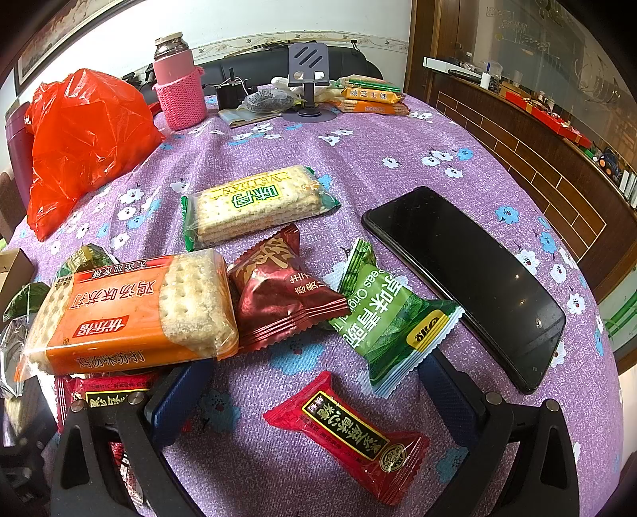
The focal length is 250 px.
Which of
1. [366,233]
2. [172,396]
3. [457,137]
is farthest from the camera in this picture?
[457,137]

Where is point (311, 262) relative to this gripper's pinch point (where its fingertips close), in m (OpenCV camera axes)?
(-0.003, -0.043, 0.017)

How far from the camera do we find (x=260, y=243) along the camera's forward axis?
0.122m

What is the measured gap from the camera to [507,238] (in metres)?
0.154

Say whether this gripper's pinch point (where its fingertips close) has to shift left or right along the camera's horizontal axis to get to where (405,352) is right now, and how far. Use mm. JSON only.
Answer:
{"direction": "right", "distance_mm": 36}

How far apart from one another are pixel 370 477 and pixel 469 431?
4.2 cm

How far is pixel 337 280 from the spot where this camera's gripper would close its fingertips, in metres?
0.036

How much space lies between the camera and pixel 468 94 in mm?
658

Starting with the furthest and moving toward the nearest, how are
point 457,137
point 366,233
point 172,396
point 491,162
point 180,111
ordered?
point 180,111
point 457,137
point 491,162
point 366,233
point 172,396

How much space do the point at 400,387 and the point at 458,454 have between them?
0.161ft

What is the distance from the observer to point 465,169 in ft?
0.692

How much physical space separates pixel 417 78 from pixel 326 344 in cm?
158.5

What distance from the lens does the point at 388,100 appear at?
0.965 ft

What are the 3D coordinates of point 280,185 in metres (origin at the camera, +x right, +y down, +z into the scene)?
(-0.024, -0.064, 0.167)

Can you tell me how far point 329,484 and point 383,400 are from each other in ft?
0.154

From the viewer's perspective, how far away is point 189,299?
0.286 feet

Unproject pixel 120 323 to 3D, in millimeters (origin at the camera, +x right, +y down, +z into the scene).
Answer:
(-76, 19, 72)

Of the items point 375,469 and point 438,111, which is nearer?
point 375,469

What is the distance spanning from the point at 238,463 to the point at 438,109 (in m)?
1.406

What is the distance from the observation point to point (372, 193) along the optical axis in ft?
0.630

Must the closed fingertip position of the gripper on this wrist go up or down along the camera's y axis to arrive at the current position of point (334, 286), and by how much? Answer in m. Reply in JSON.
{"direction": "up", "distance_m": 0.030}

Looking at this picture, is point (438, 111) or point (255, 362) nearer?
point (255, 362)

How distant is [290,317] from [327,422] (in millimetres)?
45

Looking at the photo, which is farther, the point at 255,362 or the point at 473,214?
the point at 473,214

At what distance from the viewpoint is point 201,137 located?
0.266 meters

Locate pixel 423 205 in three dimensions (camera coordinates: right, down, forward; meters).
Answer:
(0.082, -0.052, 0.168)

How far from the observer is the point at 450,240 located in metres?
0.147
